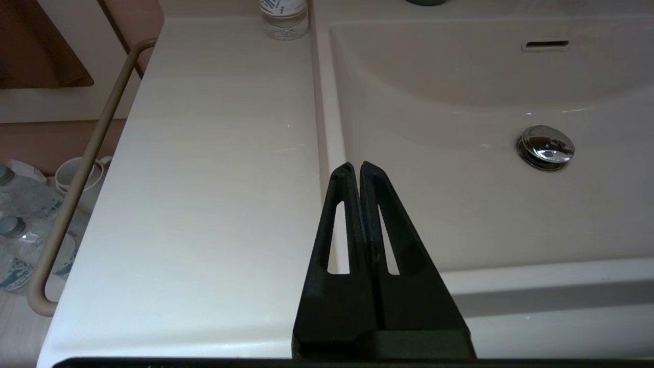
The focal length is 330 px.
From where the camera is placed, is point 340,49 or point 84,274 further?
point 340,49

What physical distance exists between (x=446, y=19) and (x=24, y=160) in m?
0.895

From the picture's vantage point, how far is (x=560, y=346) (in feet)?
0.865

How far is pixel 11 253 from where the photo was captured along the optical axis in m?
0.547

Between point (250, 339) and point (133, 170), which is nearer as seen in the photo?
point (250, 339)

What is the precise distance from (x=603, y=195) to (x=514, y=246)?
0.539 ft

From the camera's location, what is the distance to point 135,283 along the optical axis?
0.264 meters

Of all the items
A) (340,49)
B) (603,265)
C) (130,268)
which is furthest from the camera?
(340,49)

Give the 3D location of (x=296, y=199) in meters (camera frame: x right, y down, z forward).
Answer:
(-0.031, 0.011, 0.322)

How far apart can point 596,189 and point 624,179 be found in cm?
5.0

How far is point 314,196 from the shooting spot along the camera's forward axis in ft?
1.066

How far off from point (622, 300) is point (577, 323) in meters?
0.038

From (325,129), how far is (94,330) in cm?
24.4

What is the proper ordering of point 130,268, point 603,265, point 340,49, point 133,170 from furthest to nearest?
point 340,49 > point 133,170 > point 130,268 > point 603,265

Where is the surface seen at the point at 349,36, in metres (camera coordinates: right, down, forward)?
(0.028, -0.193, 0.420)

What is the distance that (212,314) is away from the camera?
253mm

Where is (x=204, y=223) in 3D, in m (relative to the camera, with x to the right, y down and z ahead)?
(-0.112, 0.032, 0.299)

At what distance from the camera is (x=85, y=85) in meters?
0.574

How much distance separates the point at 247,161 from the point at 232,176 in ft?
0.079

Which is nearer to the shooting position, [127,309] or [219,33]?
[127,309]

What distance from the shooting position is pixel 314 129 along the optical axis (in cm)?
38.0

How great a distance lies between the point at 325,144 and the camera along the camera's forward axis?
1.006ft

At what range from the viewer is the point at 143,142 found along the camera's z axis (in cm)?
34.8
